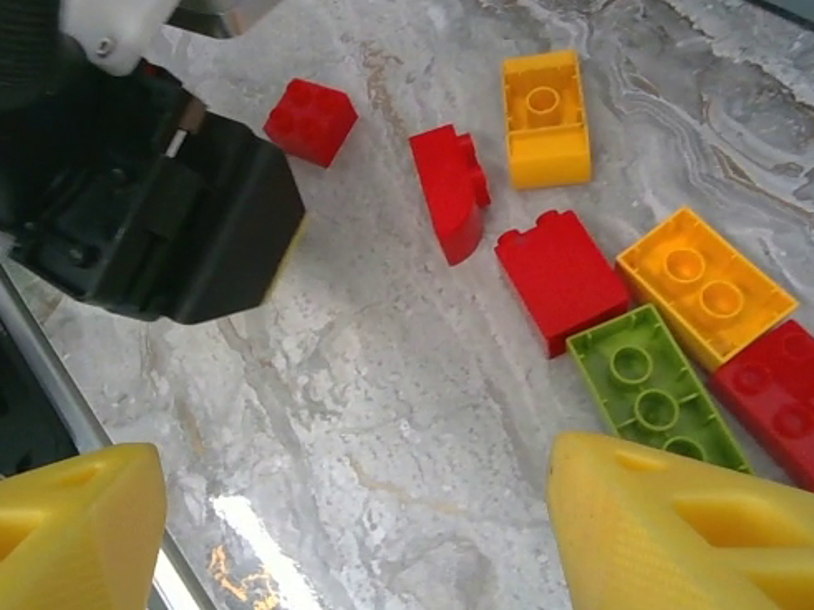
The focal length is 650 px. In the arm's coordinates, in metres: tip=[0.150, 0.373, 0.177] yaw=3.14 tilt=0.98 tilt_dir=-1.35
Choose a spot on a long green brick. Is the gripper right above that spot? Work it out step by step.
Long green brick: at (652, 400)
Going straight down, the gripper lands at: (493, 529)
Offset right in the image ≈ 0.059 m
Offset up in the image ≈ 0.035 m
Image right, in the arm's axes = (cos(yaw), sin(yaw)) = (cos(3.14), sin(3.14)) = (-1.000, 0.002)
Image up, in the arm's axes = (-sin(yaw), cos(yaw)) = (-0.002, -1.000)
Move = offset right * image right + offset up * image up = 0.059 * (-1.000, 0.002) + 0.035 * (-0.002, -1.000) = (-0.059, -0.035) m
Target = tip + move = (0.150, 0.373) + (-0.059, -0.035) = (0.091, 0.338) m
Length of the move = sqrt((-0.059)^2 + (-0.035)^2) = 0.069 m
Lined up (within 0.02 m)? 0.069 >= 0.02, so no
